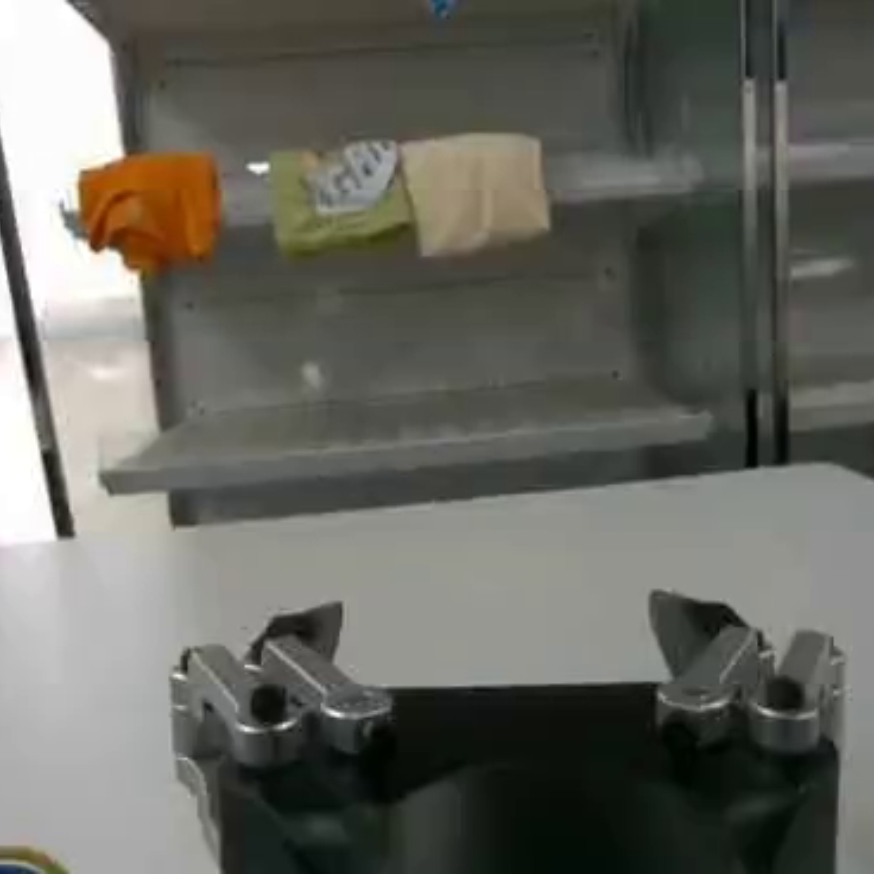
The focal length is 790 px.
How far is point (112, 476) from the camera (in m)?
1.122
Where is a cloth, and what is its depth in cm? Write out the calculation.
Position in the image: (476, 176)
Endpoints: (410, 202), (542, 183)
Span in pixels = √((542 − 410)² + (202 − 183)²) = 133 px
Physical span ≈ 18.6 cm
Depth = focal length × physical span ÷ span in pixels = 790 × 18.6 ÷ 133 = 110.5 cm
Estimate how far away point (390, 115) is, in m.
1.447
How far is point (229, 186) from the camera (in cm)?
111.1
